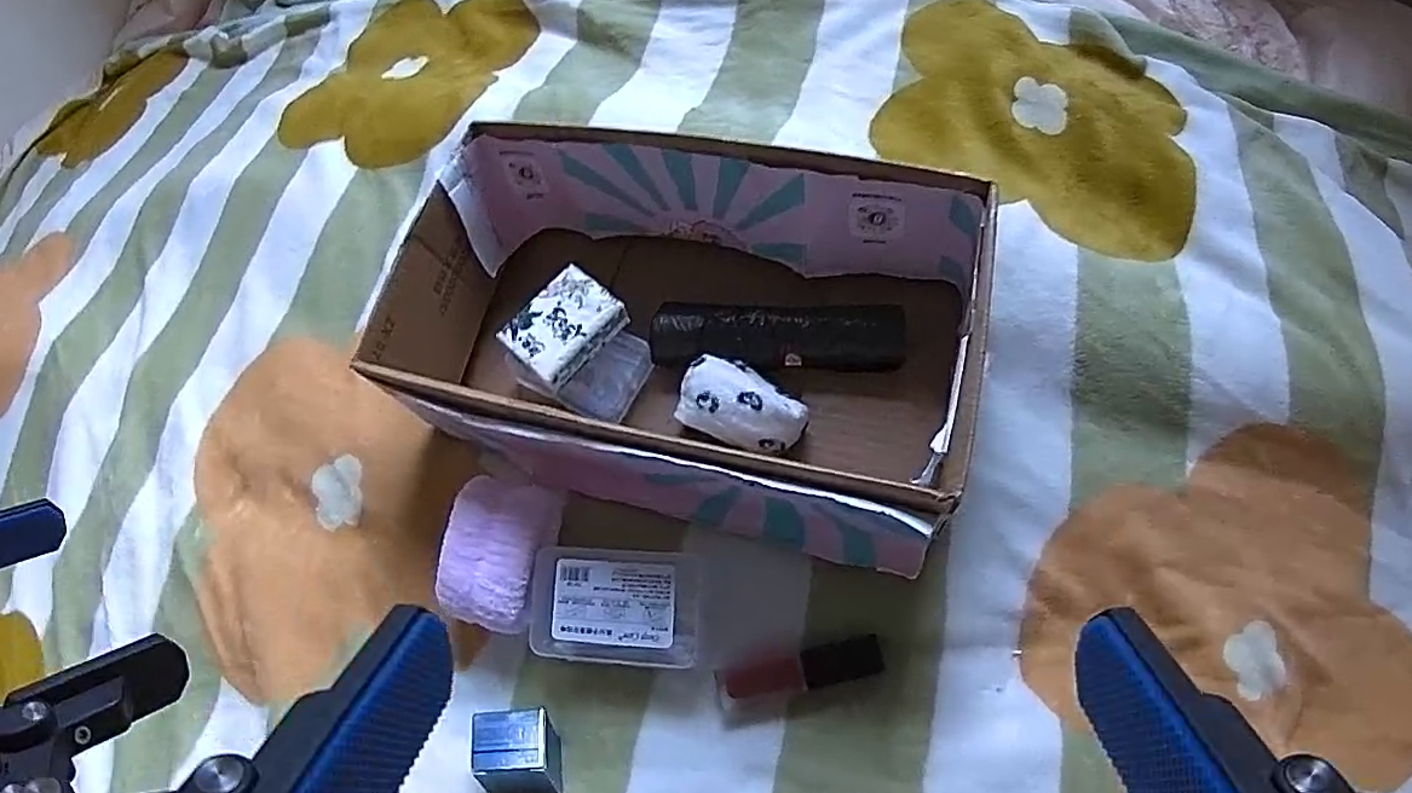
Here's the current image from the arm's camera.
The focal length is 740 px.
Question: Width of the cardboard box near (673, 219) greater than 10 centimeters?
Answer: yes

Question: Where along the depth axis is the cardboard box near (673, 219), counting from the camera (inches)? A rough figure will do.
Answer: 18

